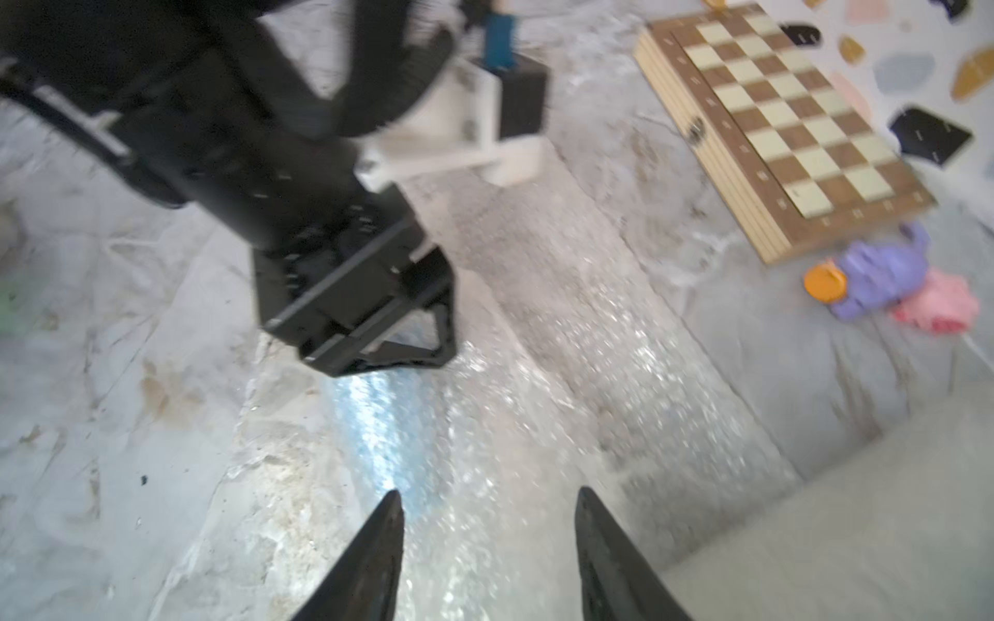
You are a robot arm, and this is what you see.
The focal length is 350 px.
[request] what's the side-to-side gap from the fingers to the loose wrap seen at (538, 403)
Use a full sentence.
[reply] With respect to the gripper tips, the lateral displacement of the loose wrap seen at (538, 403) is 1.2 inches right.
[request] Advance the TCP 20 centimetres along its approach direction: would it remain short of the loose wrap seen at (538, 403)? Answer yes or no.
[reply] no
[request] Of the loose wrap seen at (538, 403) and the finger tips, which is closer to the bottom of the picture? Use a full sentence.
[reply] The finger tips are closer to the bottom edge than the loose wrap seen at (538, 403).
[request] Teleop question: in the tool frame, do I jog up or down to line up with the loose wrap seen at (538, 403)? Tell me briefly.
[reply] Move down.
